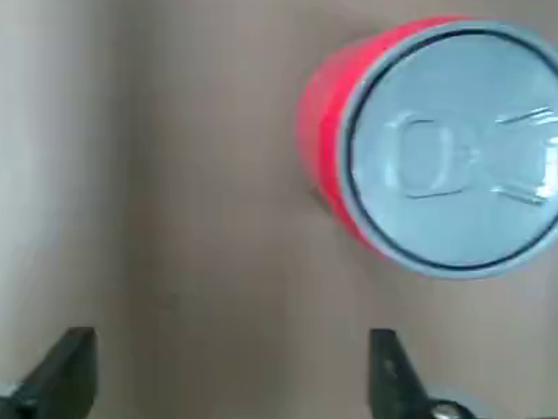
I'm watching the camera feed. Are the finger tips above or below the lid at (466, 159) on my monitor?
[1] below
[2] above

[1] below

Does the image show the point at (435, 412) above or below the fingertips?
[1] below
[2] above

[1] below

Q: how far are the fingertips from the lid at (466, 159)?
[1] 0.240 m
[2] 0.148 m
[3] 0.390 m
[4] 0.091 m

[1] 0.240 m

